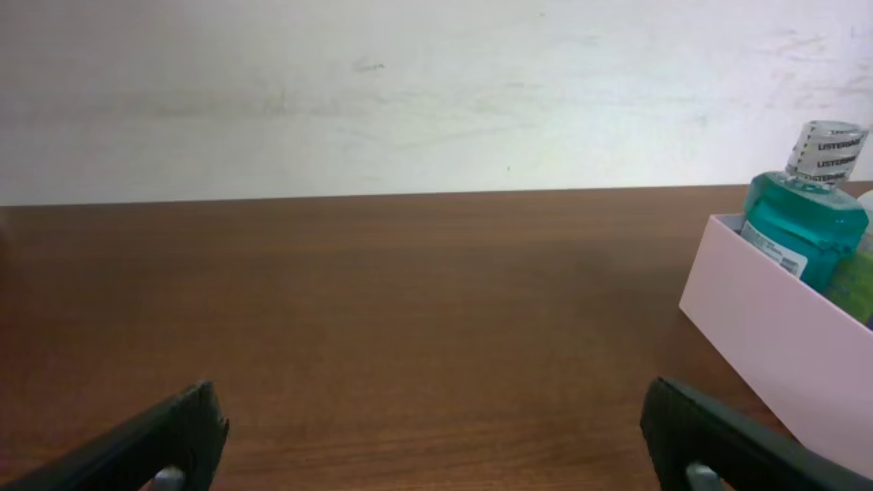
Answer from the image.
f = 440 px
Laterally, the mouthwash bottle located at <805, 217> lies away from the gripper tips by 23.9 cm right.
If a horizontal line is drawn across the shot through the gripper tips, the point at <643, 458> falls below it.
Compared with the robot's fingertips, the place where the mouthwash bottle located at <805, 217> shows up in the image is higher.
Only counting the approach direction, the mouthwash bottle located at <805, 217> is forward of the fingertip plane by 19.4 cm.
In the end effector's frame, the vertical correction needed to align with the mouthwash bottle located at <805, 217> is 3.6 cm down.
